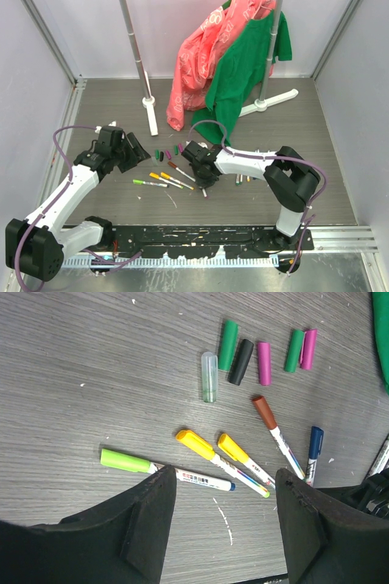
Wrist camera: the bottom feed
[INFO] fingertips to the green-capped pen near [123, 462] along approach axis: 4.4 cm
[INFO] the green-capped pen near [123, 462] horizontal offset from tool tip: left by 8.5 cm
